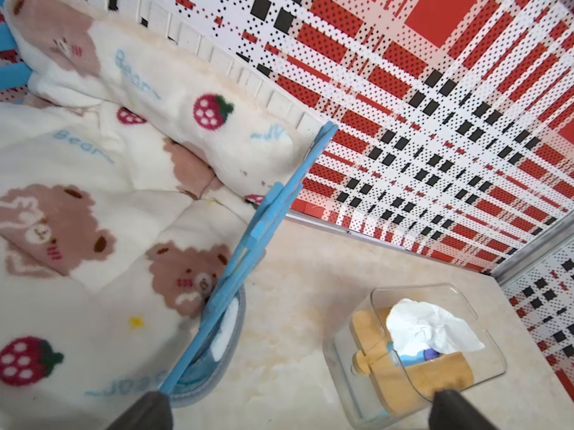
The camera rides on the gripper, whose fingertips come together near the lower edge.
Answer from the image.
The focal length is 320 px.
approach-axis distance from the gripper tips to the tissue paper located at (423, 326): 0.233 m
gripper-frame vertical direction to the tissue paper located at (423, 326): Down
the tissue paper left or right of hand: Right
